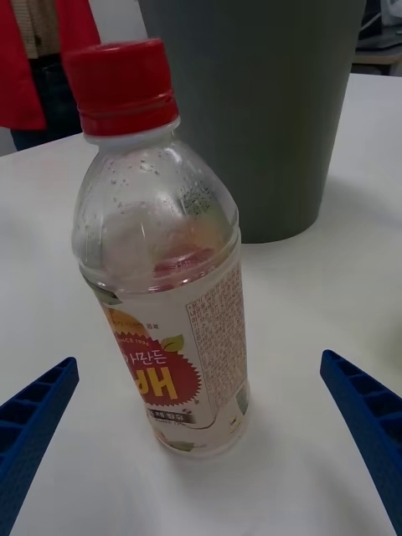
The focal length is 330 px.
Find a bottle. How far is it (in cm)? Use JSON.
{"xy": [161, 246], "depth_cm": 11.1}
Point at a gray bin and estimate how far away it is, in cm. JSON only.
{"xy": [264, 99], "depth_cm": 25.8}
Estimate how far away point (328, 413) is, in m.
0.210
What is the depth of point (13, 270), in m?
0.375
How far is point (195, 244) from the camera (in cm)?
11.5
